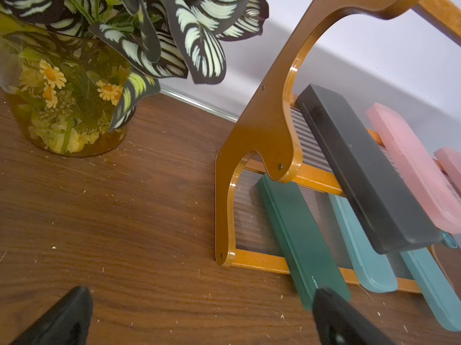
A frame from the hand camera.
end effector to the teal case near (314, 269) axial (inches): 5.6
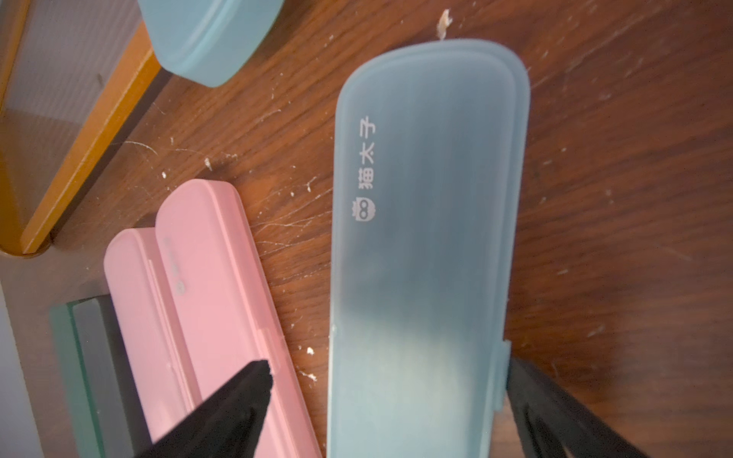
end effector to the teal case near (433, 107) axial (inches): 1.3
